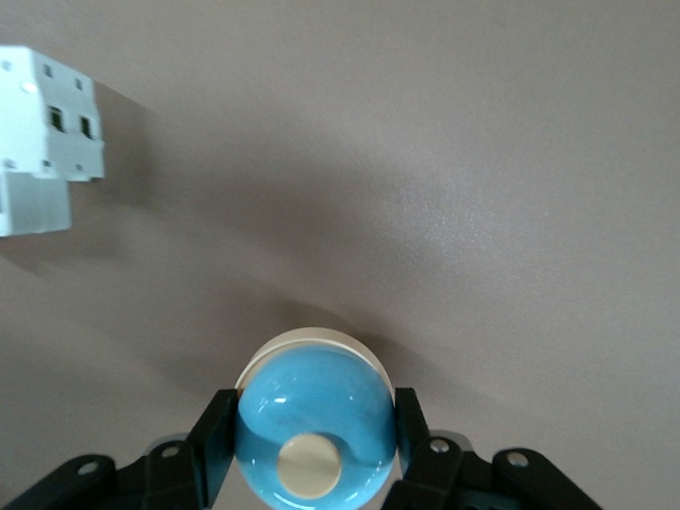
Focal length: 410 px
**For the log: distance between the spot at pixel 363,367 and the spot at pixel 196,436 in inches? A rough figure will do. Return JSON.**
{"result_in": 2}

**Could you estimate how far the bell at 319,398 is from the camera in inches? A rough figure will do. Return JSON.**
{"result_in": 5}

**How far is the spot at pixel 323,257 to the bell at 319,398 in inches? A rough figure will do. Return JSON.**
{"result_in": 3}

**Give me the range from the camera to the spot at pixel 143,146. Answer in inches. A rough figure will do. Return JSON.**
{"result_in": 7}

**Between the spot at pixel 103,333 and the spot at pixel 363,367, which is at greater depth? Return JSON.**
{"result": "spot at pixel 103,333"}

